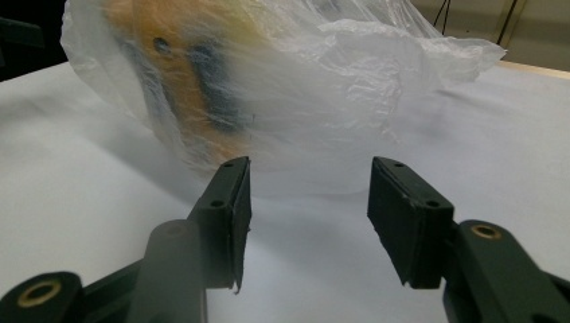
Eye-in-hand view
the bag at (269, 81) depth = 15.7cm
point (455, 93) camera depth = 31.9cm
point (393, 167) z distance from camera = 9.2cm
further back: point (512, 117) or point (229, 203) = point (512, 117)
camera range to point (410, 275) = 7.5cm
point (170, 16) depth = 16.8cm
